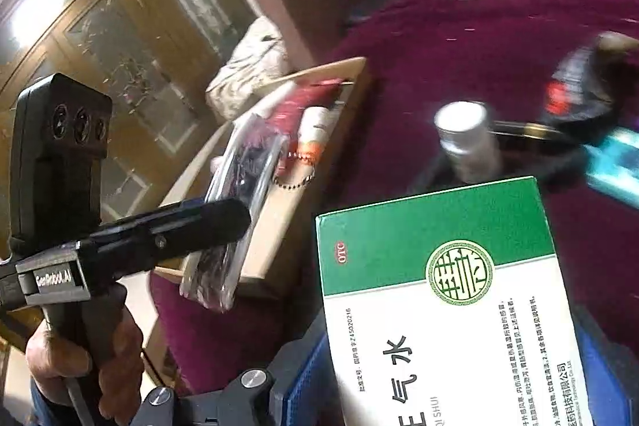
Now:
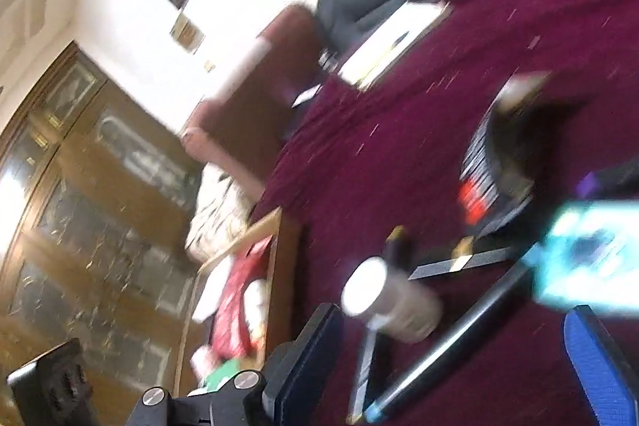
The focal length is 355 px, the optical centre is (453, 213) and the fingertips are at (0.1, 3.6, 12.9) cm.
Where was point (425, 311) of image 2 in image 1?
[490, 160]
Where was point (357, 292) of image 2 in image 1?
[453, 119]
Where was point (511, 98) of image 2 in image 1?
[614, 43]
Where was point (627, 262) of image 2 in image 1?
out of view
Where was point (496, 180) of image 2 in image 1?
[586, 87]
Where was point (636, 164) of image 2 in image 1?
out of view
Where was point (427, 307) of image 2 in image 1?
[492, 158]
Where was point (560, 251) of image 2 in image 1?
[612, 154]
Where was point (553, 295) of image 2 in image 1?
[600, 178]
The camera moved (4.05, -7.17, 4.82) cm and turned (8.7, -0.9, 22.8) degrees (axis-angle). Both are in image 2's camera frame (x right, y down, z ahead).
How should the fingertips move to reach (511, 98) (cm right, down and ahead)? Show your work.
Match in image 1: (614, 43)
Lens distortion: too large to triangulate
Estimated depth ≈ 23.2 cm
Right of the camera ≈ 4.0 cm
Down from the camera ≈ -7.8 cm
Offset = (right, down, depth) - fingertips = (4.0, -7.8, 23.2) - (0.1, 3.6, 12.9) = (3.9, -11.4, 10.3) cm
Between the fingers? no
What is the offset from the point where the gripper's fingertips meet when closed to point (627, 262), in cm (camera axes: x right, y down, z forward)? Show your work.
Match in image 1: out of view, so can't triangulate
Estimated depth ≈ 16.2 cm
Right of the camera ≈ 8.7 cm
Down from the camera ≈ 2.5 cm
Offset = (right, down, depth) - fingertips = (8.7, 2.5, 16.2) - (0.1, 3.6, 12.9) = (8.6, -1.1, 3.3) cm
Between the fingers? no
